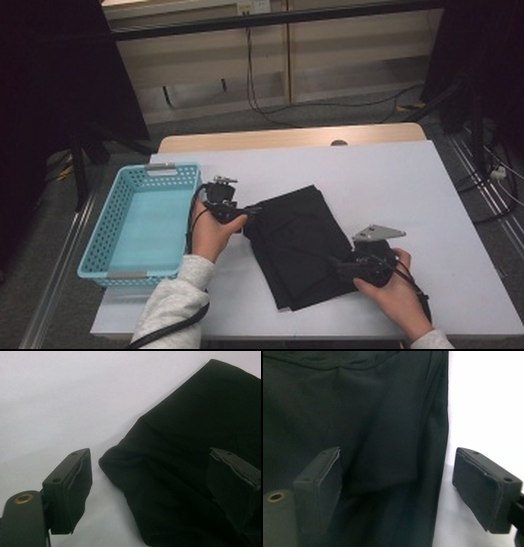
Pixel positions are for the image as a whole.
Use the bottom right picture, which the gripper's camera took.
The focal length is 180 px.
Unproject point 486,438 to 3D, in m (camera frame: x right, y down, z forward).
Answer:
(0.072, -0.008, 0.142)

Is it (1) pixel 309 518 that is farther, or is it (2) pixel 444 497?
(2) pixel 444 497

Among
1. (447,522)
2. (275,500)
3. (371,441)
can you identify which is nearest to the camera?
(275,500)

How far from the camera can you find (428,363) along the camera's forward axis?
16.0cm

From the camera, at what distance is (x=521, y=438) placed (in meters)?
0.140

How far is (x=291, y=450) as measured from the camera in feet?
0.488

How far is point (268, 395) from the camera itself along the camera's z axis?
0.160 m

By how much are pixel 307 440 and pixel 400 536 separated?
110mm

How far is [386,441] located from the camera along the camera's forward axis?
0.446ft

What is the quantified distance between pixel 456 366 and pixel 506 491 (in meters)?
0.135

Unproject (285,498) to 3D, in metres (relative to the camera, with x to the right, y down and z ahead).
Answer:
(-0.039, 0.018, 0.061)

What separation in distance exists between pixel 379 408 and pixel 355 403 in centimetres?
2.4

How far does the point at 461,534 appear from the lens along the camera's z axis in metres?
0.120

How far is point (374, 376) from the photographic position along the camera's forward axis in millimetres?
164

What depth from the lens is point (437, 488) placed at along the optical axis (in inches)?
4.30

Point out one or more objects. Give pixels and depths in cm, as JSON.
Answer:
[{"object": "cloth", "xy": [310, 403], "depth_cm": 16.0}]

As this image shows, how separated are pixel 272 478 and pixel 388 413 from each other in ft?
0.357

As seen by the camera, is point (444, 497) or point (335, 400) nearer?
point (444, 497)
